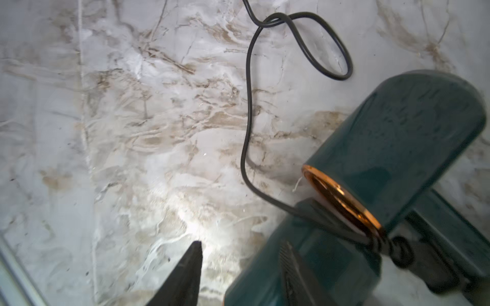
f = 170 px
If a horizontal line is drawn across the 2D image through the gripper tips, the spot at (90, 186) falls above it.
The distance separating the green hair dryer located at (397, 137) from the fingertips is 12.3 centimeters.
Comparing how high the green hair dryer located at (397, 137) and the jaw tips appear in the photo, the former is higher.
